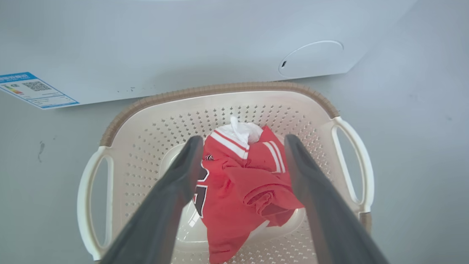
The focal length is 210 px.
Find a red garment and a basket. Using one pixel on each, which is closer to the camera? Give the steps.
Red garment: at (244, 196), depth ≈ 21.2 cm
Basket: at (149, 131), depth ≈ 30.2 cm
Compare the depths: 21.2 < 30.2
Closer: red garment
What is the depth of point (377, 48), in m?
0.503
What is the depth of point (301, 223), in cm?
35.7
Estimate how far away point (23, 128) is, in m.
0.385
